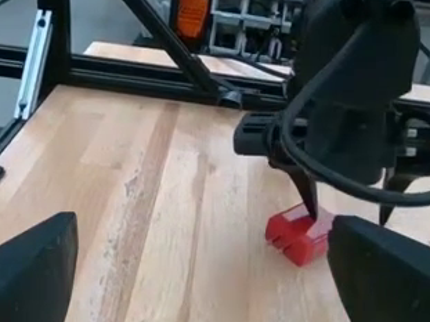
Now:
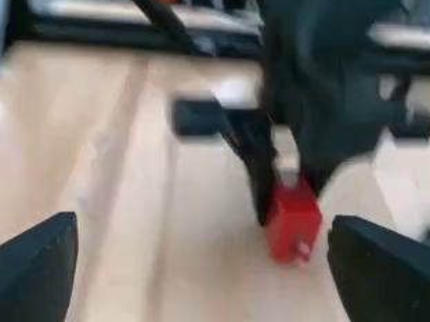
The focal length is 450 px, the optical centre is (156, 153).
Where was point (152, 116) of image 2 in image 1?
[180, 164]
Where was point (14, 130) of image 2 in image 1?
[52, 171]
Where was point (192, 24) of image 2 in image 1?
[218, 71]
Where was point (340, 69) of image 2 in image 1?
moved
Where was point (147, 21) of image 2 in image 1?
[176, 68]
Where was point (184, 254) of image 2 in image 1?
[208, 302]
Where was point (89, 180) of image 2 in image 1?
[121, 224]
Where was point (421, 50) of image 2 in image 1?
out of view
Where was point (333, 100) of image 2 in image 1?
moved
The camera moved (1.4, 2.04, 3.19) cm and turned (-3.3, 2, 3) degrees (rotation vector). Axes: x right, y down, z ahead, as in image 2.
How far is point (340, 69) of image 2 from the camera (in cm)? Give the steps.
Match in image 1: it moved, so can't triangulate
Estimated depth ≈ 25.1 cm
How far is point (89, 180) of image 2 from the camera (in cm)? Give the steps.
Match in image 1: (121, 224)
Lens distortion: small
Without the rotation = (121, 224) rotated by (3.3, -2, -3) degrees = (109, 200)
Disparity in x = 109 - 89 = 20 px
Pixels from centre = 109 - 156 = -47 px
Depth = (focal length × move right - pixels from centre × move ahead) / disparity = (450 × 1.4 - (-47) × 3.19) / 20 = (630 - (-149.93)) / 20 = 779.93 / 20 = 39.0 cm
